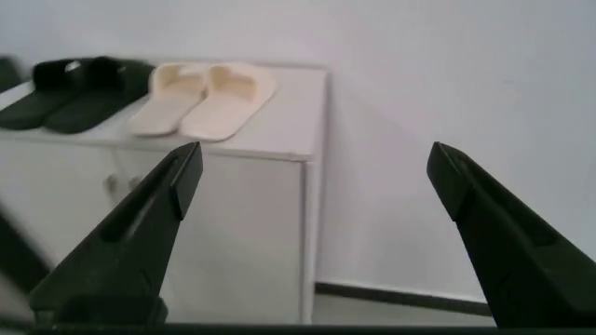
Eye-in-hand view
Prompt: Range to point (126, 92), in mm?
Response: 500 mm

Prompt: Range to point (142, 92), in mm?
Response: 523 mm

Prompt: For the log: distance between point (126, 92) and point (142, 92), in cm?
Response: 2.9 cm

